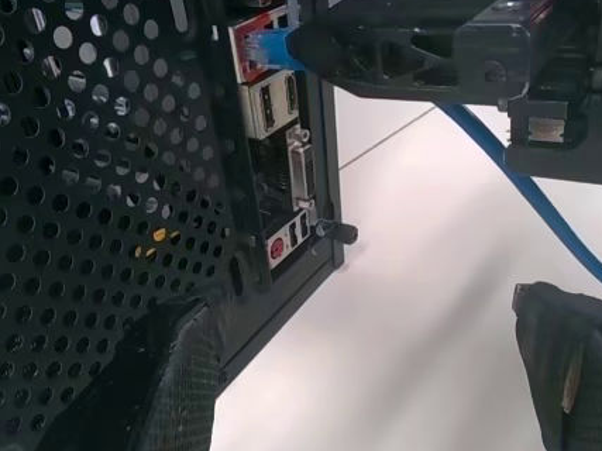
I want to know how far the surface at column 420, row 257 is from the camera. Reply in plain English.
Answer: The surface at column 420, row 257 appears at a camera distance of 29 cm.
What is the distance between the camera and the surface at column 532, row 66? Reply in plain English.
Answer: Relative to the camera, the surface at column 532, row 66 sits at a depth of 9 cm.
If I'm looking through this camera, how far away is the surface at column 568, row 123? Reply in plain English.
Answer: The camera is separated from the surface at column 568, row 123 by 12 cm.
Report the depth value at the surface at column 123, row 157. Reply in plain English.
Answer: The camera sees the surface at column 123, row 157 at a depth of 16 cm.
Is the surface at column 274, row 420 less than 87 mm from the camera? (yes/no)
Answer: no
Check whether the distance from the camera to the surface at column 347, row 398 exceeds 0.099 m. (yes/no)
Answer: yes
